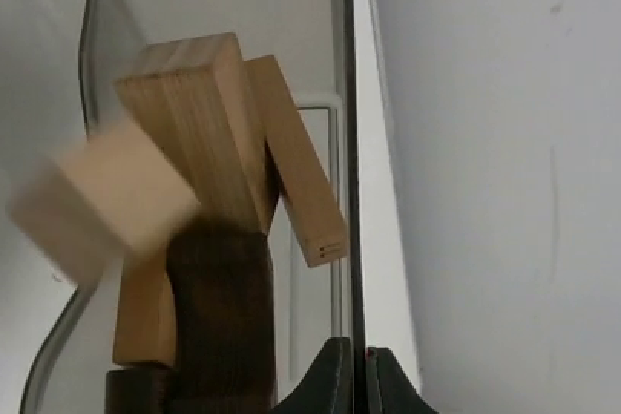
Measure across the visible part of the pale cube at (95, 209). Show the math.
Real size ≈ 3.3 cm
Opposite edges: (44, 252), (163, 153)
Apparent size = sqrt((163 - 44)^2 + (252 - 153)^2) = 155 px
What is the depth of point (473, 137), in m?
0.59
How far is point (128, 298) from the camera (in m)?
0.13
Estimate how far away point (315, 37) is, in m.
0.18
